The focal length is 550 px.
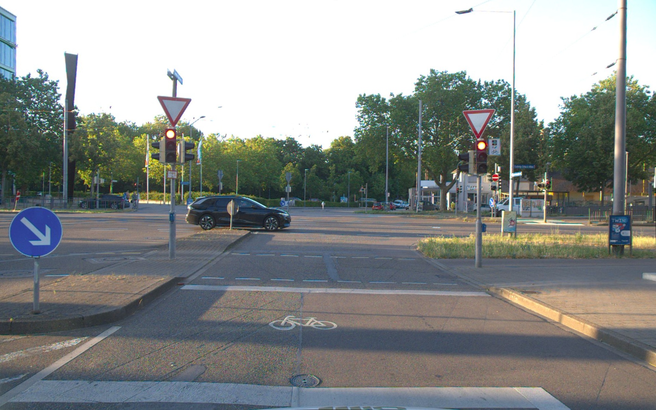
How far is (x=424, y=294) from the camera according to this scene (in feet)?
31.9

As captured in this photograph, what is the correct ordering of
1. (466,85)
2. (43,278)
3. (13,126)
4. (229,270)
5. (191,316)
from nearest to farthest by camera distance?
(191,316)
(43,278)
(229,270)
(13,126)
(466,85)

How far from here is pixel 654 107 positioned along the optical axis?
221 ft

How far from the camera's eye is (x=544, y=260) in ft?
51.5

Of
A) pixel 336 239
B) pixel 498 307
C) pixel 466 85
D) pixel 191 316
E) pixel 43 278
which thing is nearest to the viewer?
pixel 191 316

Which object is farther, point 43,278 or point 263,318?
point 43,278

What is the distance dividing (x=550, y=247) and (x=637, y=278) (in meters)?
7.15

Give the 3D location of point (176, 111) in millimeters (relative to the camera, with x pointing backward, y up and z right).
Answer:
(-13867, 2165, -3939)

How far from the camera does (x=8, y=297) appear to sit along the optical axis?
8.79 metres

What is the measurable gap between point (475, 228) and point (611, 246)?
12687mm

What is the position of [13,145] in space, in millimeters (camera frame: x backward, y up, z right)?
(-59032, 5790, -34274)

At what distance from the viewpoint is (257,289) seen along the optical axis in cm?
983

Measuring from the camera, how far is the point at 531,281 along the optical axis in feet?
37.1

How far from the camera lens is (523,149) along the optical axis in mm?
58788

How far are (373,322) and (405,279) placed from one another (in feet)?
14.3

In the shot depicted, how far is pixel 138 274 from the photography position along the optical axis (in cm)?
1088

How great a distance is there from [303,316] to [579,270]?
27.0 feet

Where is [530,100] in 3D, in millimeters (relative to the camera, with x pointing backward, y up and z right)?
(-60614, 10587, 21701)

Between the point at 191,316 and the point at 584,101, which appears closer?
the point at 191,316

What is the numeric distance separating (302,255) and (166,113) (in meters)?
5.40

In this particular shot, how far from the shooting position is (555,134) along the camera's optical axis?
7632 cm

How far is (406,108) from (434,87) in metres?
5.61

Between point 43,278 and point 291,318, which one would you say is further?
point 43,278
